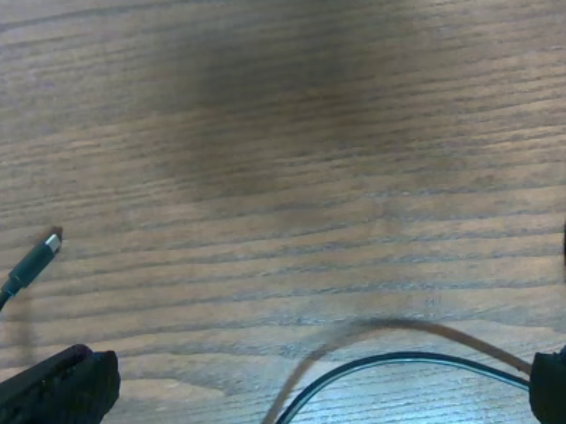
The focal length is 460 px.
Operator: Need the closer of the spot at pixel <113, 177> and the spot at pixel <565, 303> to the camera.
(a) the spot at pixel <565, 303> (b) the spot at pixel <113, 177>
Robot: (a) the spot at pixel <565, 303>
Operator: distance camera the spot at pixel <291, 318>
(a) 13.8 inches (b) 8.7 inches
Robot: (b) 8.7 inches
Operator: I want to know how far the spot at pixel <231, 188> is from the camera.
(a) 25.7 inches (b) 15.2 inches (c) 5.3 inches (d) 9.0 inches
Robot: (d) 9.0 inches
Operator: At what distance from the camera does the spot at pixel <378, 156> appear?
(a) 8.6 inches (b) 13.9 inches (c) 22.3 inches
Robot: (a) 8.6 inches
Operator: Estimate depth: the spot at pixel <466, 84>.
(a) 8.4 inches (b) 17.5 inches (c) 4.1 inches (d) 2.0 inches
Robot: (a) 8.4 inches
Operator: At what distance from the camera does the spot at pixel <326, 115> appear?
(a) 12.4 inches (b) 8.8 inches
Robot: (b) 8.8 inches
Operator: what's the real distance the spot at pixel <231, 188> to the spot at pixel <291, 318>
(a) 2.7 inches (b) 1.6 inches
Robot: (a) 2.7 inches
